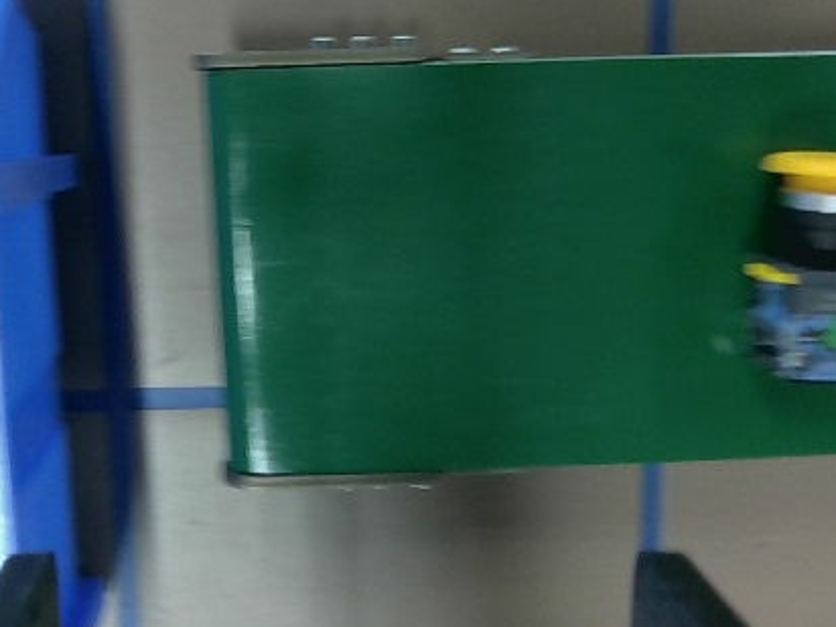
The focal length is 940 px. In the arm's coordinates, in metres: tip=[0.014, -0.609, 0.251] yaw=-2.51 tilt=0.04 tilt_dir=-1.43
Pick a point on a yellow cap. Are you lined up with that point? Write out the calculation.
Yellow cap: pixel (832, 173)
Spot straight below the gripper: (308, 351)
Offset right in the picture ≈ 0.186 m
Offset up in the picture ≈ 0.061 m
Picture right, in the arm's axes = (cos(yaw), sin(yaw)) = (cos(-2.51), sin(-2.51)) = (-0.807, -0.590)
Picture up, in the arm's axes = (-sin(yaw), cos(yaw)) = (0.590, -0.807)
Move = offset right · picture right + offset up · picture up = 0.186 · (-0.807, -0.590) + 0.061 · (0.590, -0.807) = (-0.114, -0.159) m
New position = tip + move = (0.014, -0.609) + (-0.114, -0.159) = (-0.100, -0.768) m
Distance to move = √((-0.114)² + (-0.159)²) = 0.196 m
Lined up (within 0.02 m)? 0.196 ≥ 0.02, so no
